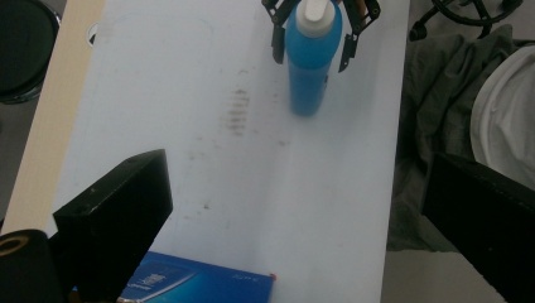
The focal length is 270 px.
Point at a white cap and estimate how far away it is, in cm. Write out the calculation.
Location: (317, 13)
Opposite edges: (297, 18), (333, 18)
Span in the image = 333 - 297 = 36 px
Physical span ≈ 3.0 cm
Depth = focal length * physical span / span in the image = 270 * 3.0 / 36 = 22.5 cm
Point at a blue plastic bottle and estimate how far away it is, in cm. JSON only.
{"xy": [313, 37], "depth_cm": 23.6}
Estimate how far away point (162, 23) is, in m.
0.457
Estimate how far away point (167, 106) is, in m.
0.433
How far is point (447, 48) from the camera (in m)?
0.495
